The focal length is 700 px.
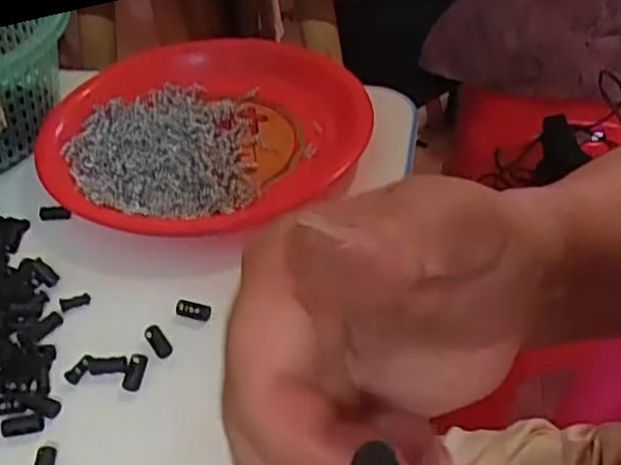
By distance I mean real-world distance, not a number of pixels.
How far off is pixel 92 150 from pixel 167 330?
179mm

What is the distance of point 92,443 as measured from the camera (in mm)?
340

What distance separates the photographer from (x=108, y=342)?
387 mm

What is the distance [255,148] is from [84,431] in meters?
0.237

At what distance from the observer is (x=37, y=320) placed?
0.398 meters

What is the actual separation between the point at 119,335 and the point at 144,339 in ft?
0.057

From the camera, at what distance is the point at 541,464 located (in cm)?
44.6

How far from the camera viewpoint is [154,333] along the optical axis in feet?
1.251

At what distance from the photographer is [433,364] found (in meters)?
0.197

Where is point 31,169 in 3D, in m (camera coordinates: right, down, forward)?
(-0.197, -0.044, 0.501)

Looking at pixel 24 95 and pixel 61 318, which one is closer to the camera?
pixel 61 318

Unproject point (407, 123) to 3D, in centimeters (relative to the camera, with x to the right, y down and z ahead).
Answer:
(8.4, -9.5, 60.8)

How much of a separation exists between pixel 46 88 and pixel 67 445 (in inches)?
11.19

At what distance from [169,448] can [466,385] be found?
0.603 ft

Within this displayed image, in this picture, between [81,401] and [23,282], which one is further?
[23,282]

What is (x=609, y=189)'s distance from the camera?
0.976ft

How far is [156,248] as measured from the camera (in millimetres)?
422

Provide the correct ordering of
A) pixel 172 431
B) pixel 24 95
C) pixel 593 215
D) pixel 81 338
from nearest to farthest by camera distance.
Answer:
pixel 593 215, pixel 172 431, pixel 81 338, pixel 24 95

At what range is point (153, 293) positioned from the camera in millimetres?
404

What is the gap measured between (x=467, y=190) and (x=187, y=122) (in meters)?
0.394

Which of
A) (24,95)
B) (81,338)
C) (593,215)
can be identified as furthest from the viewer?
(24,95)

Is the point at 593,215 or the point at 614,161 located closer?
the point at 593,215

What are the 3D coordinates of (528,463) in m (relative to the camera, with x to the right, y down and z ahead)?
(0.140, 0.149, 0.448)
